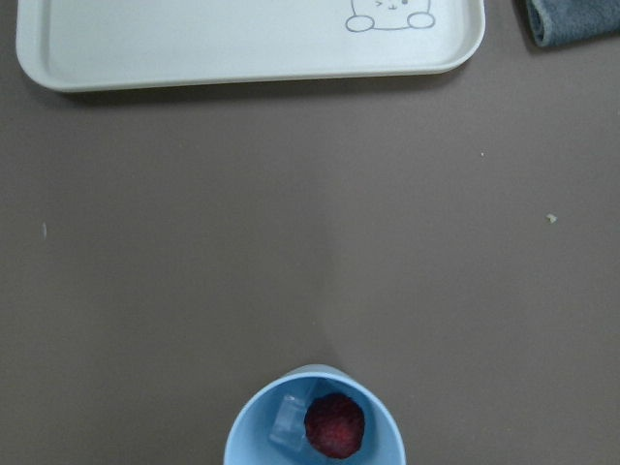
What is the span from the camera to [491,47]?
298mm

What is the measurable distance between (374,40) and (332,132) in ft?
0.227

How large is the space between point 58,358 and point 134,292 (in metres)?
0.061

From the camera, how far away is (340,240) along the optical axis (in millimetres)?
283

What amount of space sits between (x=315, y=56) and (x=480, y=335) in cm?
20.8

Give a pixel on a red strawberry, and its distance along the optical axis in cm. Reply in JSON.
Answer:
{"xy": [333, 424], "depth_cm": 24.1}

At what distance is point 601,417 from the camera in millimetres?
266

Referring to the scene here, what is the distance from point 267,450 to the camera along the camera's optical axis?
0.244m

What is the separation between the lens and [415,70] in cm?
28.5

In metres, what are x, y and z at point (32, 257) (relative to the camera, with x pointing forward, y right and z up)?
(0.286, -0.178, -0.017)

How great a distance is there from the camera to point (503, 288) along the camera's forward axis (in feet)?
0.910

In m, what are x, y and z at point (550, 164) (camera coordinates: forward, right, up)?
(0.287, 0.154, 0.043)

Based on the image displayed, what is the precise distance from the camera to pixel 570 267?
0.913 feet

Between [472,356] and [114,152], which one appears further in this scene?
[114,152]

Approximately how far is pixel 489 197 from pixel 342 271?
0.345ft

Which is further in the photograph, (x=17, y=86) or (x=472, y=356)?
(x=17, y=86)

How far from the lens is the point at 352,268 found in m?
0.281
